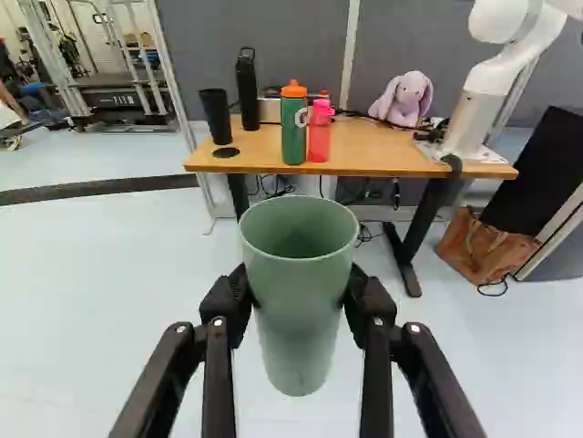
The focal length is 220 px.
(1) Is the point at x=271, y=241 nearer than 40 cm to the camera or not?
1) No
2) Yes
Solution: 2
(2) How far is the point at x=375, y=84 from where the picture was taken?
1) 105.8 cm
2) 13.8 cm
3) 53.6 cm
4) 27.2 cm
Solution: 1
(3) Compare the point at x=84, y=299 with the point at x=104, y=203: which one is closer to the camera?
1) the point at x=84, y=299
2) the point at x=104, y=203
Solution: 1
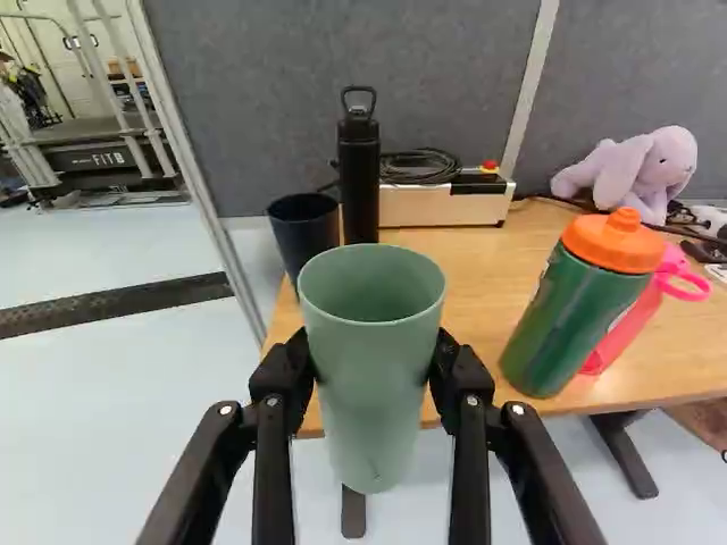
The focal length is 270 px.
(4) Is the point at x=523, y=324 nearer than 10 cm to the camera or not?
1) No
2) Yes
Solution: 1
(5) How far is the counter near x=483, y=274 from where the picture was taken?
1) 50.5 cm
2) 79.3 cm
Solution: 1
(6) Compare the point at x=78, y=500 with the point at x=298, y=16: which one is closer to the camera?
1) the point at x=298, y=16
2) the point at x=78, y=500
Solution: 1
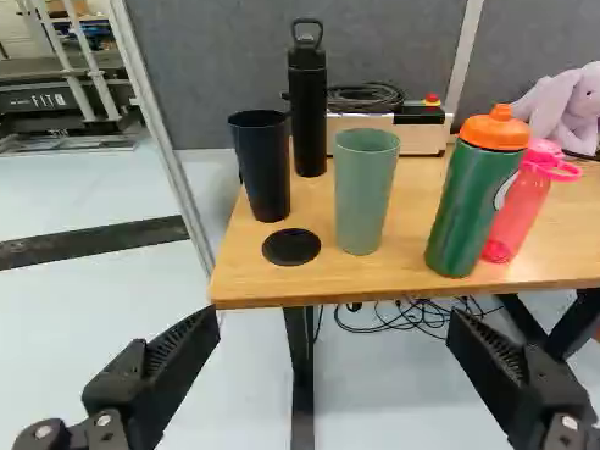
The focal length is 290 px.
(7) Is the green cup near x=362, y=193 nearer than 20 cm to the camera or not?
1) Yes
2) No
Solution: 2
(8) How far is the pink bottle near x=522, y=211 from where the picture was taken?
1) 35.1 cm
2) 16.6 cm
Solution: 1
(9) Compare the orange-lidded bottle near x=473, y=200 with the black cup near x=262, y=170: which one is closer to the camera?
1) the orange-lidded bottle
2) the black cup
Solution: 1
